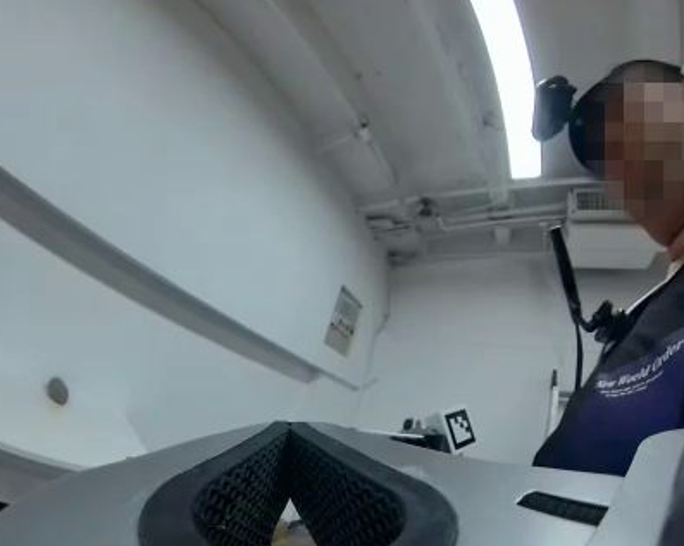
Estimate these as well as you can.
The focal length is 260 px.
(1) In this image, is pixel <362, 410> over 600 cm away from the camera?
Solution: No
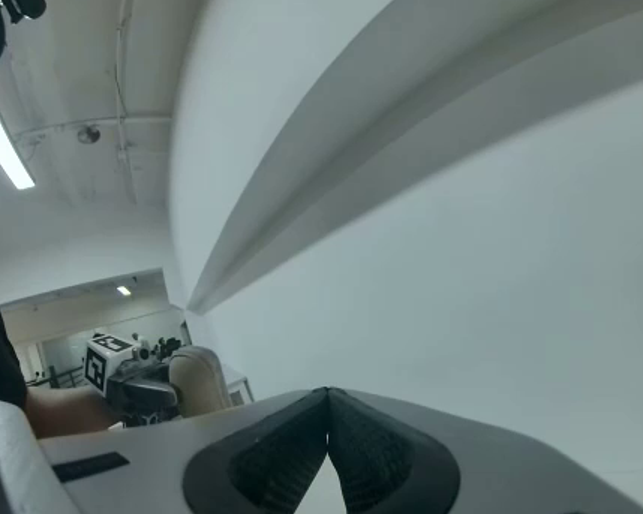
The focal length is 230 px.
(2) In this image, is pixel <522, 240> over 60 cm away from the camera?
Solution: No
